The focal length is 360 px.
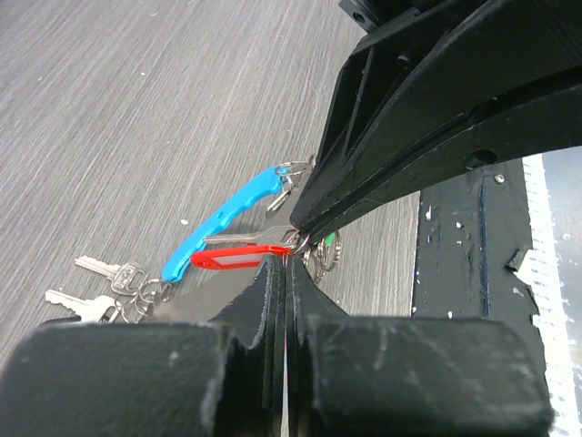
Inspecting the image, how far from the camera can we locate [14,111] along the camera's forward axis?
12.10 inches

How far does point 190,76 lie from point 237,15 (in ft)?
0.39

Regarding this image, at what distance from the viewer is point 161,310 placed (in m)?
0.25

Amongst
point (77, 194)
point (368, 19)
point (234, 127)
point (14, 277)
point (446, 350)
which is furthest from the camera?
point (234, 127)

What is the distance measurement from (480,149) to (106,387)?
0.11 m

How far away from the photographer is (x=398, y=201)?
12.62 inches

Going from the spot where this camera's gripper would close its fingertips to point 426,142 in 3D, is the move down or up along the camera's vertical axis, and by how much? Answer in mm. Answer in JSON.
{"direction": "up", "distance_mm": 43}

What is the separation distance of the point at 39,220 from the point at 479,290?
13.73 inches

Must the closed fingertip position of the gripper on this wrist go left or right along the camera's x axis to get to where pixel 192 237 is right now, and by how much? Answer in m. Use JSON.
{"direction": "left", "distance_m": 0.068}

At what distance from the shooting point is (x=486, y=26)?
3.09 inches

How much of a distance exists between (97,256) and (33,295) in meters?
0.05

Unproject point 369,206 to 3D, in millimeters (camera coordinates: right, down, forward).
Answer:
(30, -5, 138)

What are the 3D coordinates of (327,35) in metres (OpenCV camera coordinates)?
(0.043, -0.219, 0.419)

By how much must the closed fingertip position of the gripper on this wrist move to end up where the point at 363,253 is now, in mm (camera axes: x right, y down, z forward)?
(61, 9, 142)

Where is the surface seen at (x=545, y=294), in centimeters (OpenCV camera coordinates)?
(21.2, 6.2, 29.5)

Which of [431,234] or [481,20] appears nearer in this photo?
[481,20]

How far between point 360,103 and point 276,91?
0.24m

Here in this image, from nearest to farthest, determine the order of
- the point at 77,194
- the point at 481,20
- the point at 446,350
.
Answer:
1. the point at 446,350
2. the point at 481,20
3. the point at 77,194

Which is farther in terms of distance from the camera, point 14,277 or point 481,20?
point 14,277

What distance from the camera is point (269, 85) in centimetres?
36.6

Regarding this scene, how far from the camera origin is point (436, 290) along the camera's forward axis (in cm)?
28.4

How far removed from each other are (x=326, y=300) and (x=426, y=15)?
0.284ft

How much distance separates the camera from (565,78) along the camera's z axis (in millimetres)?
83

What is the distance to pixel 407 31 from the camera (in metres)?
0.11

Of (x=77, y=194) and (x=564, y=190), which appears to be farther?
(x=564, y=190)

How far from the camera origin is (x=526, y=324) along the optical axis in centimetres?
27.9

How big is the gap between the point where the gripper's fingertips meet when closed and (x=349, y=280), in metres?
0.14
